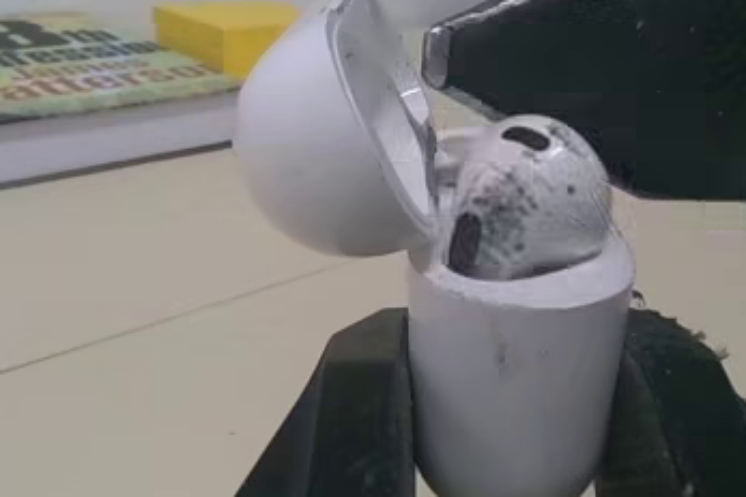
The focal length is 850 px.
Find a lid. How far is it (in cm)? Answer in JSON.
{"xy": [319, 132], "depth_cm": 6.7}
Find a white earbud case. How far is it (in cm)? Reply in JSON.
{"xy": [517, 384], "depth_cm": 7.2}
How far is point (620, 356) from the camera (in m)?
0.076
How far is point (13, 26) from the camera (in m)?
0.547
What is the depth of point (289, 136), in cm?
6.7
